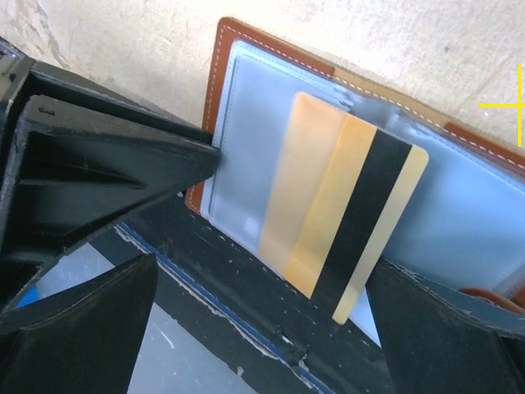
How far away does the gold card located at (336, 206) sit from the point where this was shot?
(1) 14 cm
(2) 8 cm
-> (1) 14 cm
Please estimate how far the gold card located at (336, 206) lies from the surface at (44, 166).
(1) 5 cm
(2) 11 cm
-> (2) 11 cm
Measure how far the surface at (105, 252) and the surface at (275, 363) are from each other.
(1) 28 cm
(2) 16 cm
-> (2) 16 cm
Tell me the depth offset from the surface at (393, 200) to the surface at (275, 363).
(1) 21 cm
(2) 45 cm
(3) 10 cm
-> (3) 10 cm
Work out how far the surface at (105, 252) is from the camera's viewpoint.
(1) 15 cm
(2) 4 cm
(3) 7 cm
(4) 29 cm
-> (4) 29 cm
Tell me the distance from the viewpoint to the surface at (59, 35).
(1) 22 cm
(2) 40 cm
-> (1) 22 cm
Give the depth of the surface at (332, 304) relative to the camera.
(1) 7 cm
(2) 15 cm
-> (2) 15 cm
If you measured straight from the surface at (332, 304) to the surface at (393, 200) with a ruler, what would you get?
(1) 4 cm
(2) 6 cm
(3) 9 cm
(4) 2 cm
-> (2) 6 cm
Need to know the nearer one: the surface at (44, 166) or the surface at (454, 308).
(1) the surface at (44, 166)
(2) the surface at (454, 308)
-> (2) the surface at (454, 308)
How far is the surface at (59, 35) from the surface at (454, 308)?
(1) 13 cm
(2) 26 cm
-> (2) 26 cm
